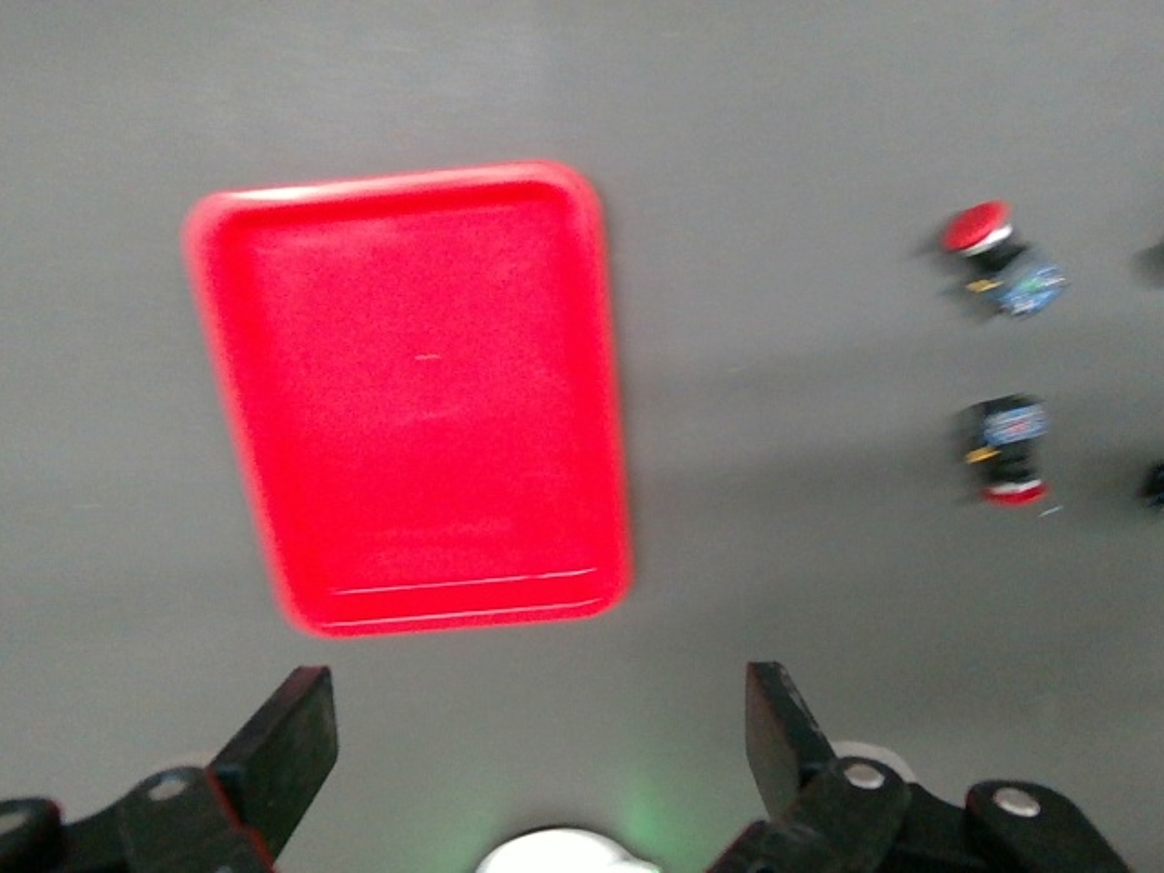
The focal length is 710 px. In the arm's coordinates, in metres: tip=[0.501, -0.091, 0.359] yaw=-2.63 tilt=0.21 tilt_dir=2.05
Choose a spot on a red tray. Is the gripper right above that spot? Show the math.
Red tray: at (410, 326)
Spot straight below the gripper: (575, 384)
Offset right in the image ~ -0.116 m
Offset up in the image ~ 0.045 m
Image right, in the arm's axes = (cos(yaw), sin(yaw)) = (cos(-2.63), sin(-2.63)) = (-0.872, -0.490)
Image up, in the arm's axes = (-sin(yaw), cos(yaw)) = (0.490, -0.872)
Move = offset right * image right + offset up * image up = -0.116 * (-0.872, -0.490) + 0.045 * (0.490, -0.872) = (0.123, 0.018) m
Goal = tip + move = (0.501, -0.091) + (0.123, 0.018) = (0.624, -0.073) m
Distance to move = sqrt(0.123**2 + 0.018**2) = 0.124 m
Lined up (within 0.02 m)? 0.124 >= 0.02, so no
